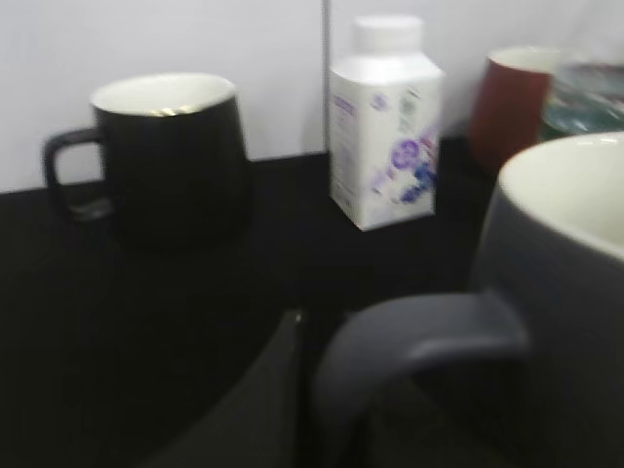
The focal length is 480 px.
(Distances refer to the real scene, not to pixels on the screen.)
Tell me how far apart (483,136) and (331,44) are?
13.5 cm

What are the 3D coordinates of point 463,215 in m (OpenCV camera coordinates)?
(0.097, -0.001, 0.309)

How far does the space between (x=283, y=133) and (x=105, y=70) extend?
0.450ft

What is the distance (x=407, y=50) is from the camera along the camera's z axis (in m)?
0.269

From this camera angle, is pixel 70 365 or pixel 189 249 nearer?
pixel 70 365

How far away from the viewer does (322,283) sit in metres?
0.252

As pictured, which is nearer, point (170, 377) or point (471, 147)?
point (170, 377)

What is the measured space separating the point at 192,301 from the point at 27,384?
0.076 m

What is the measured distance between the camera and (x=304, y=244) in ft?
0.938

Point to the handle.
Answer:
(418, 335)

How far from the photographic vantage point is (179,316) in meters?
0.234

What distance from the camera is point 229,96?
278mm

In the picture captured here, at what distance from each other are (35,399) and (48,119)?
22.3 cm

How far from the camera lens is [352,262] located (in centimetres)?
26.8

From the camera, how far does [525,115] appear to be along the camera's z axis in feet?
1.049

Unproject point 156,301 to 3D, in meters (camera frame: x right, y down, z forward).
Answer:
(-0.079, 0.042, 0.243)

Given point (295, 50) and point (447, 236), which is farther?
point (295, 50)

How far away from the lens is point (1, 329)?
0.230 metres
